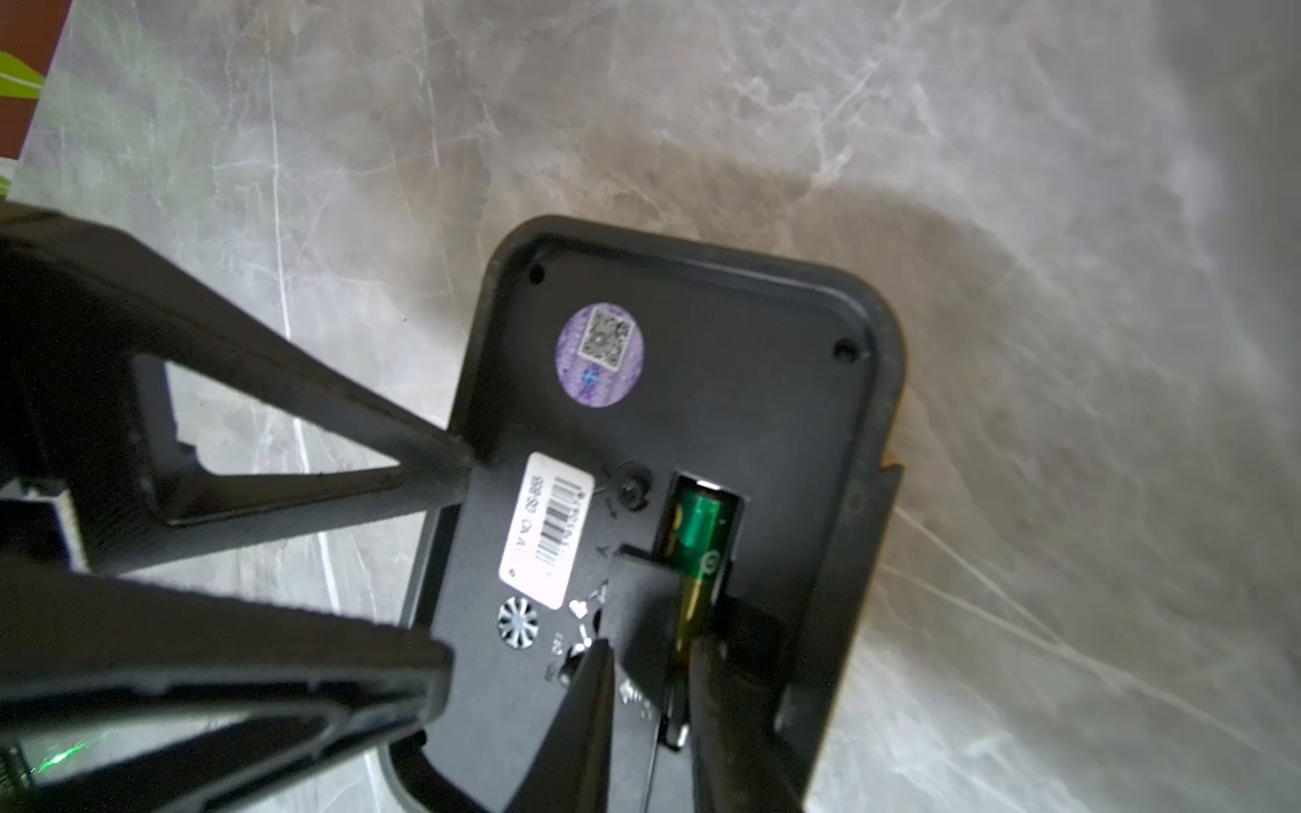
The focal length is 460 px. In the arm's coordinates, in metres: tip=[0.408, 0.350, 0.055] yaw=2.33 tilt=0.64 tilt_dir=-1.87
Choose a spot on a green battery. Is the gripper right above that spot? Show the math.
Green battery: pixel (702, 506)
Spot straight below the gripper: (653, 661)
Offset right in the image ≈ 0.010 m
Offset up in the image ≈ 0.031 m
Image right, in the arm's axes = (cos(yaw), sin(yaw)) = (cos(2.33), sin(2.33)) = (-0.688, 0.725)
Image up, in the arm's axes = (-sin(yaw), cos(yaw)) = (-0.725, -0.688)
Move = offset right × image right + offset up × image up = 0.010 × (-0.688, 0.725) + 0.031 × (-0.725, -0.688) = (-0.029, -0.014) m
New position = tip + move = (0.408, 0.350) + (-0.029, -0.014) = (0.379, 0.336) m
Distance to move = √((-0.029)² + (-0.014)²) = 0.032 m
Lined up (within 0.02 m)? 0.032 ≥ 0.02, so no
